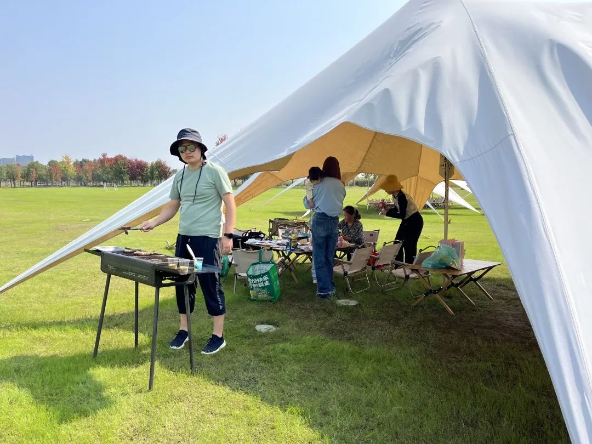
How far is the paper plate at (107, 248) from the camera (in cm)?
346.5
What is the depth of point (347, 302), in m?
5.430
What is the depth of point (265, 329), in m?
4.461
